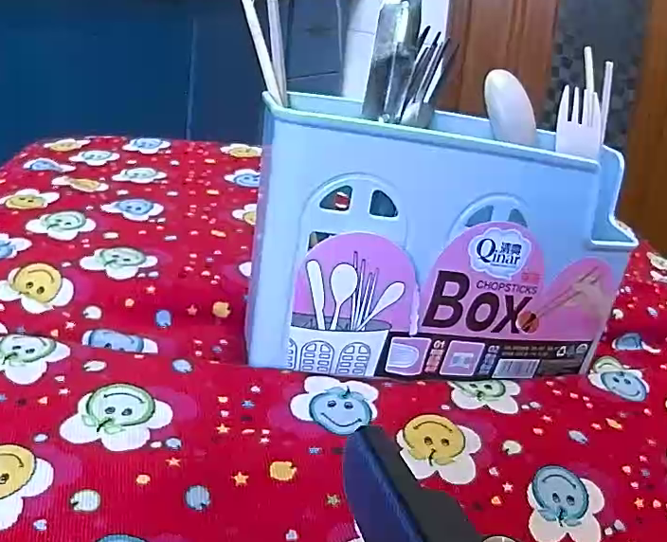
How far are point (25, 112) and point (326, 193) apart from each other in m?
0.636

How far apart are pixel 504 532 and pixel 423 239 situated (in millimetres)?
117

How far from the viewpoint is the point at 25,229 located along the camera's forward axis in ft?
1.030

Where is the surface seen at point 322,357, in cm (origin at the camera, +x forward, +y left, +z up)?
(25.6, 0.4, -3.8)

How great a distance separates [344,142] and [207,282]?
4.99 inches

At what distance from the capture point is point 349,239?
22.9cm

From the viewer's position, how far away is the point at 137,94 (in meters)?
0.889

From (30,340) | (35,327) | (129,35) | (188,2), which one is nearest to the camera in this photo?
(30,340)

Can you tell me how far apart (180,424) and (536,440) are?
0.481 feet

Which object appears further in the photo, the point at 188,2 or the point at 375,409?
the point at 188,2

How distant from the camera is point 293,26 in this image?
1.307m

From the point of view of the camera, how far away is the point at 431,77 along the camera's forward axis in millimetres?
260

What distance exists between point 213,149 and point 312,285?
31.7 centimetres

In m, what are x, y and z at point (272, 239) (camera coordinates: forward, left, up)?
(0.238, 0.025, 0.013)

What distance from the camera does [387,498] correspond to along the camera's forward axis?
97 millimetres

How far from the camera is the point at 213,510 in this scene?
0.175 meters

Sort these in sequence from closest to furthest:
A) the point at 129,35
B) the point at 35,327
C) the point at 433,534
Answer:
the point at 433,534 → the point at 35,327 → the point at 129,35

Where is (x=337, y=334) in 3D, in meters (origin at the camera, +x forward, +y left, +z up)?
(0.251, -0.002, -0.027)

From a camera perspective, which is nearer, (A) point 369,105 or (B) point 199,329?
(A) point 369,105

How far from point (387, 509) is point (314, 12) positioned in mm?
1455

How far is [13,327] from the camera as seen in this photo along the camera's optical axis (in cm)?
25.1

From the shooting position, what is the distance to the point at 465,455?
217 millimetres

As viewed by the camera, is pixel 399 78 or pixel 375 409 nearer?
pixel 375 409
